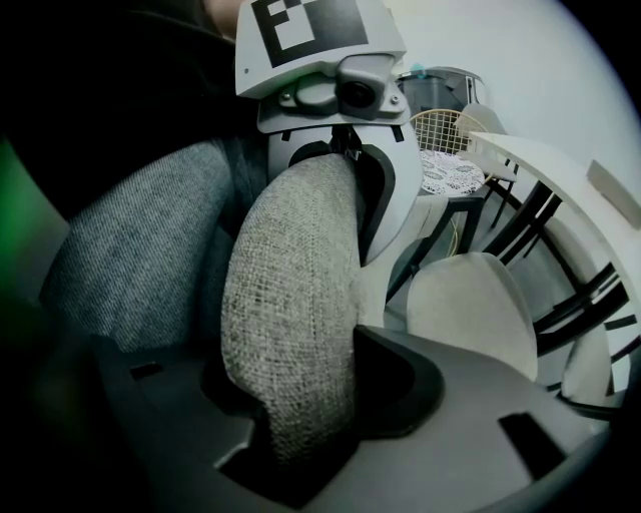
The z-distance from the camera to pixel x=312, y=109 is 3.3 inches.
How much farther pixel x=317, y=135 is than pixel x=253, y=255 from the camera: 1.4 inches.
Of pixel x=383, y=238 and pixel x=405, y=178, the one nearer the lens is pixel x=405, y=178.
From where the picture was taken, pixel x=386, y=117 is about 3.1 inches away.
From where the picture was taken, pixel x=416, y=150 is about 3.4 inches away.
